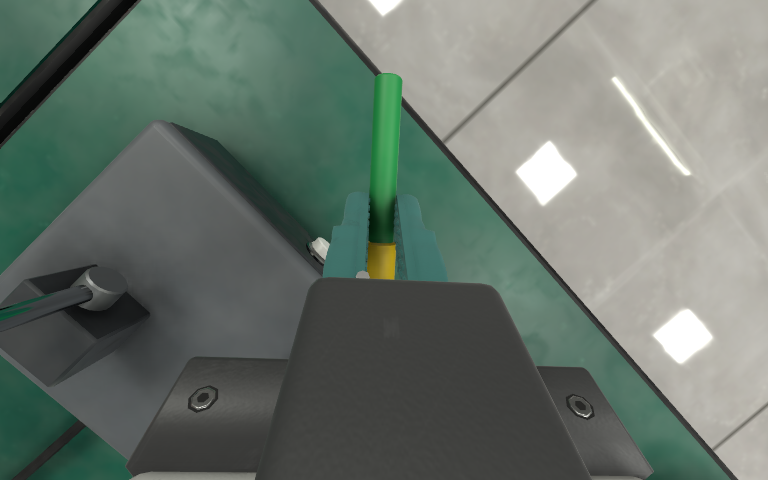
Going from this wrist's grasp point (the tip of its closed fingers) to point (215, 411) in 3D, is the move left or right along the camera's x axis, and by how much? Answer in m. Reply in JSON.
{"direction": "left", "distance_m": 0.027}

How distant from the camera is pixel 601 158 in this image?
3.551 ft

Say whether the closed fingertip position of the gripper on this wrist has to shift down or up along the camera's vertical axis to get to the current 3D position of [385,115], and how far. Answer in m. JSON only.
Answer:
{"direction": "up", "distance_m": 0.043}

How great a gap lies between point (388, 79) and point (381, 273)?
94 mm

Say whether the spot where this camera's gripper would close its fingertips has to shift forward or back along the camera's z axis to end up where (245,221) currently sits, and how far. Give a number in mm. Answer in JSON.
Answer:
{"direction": "forward", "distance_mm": 45}

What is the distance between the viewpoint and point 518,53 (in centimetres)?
103.0

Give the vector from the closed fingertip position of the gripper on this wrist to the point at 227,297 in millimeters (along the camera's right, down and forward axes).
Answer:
(-107, 57, 50)

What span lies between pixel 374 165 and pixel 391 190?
0.015 meters

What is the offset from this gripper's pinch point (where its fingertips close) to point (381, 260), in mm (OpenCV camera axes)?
(0, 28, -9)

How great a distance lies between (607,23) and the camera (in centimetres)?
103.0

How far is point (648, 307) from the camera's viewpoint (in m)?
1.155

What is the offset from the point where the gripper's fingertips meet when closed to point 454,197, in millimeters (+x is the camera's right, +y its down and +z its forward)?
(68, -23, 129)

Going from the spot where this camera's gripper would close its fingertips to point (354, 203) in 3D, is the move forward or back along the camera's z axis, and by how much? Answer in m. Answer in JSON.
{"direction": "back", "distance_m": 0.019}

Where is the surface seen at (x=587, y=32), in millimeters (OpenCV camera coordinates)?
(667, -680, 1031)

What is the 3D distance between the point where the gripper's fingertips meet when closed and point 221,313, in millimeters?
141

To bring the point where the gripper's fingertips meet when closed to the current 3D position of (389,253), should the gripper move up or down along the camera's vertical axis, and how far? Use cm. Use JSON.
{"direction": "down", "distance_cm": 2.4}

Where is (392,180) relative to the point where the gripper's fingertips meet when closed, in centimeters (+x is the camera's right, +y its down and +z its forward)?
(0.5, -1.3, -1.0)

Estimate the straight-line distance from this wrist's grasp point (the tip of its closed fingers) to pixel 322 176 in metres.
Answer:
0.140

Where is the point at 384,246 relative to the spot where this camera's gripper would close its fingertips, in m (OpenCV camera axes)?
(0.001, 0.021, -0.009)
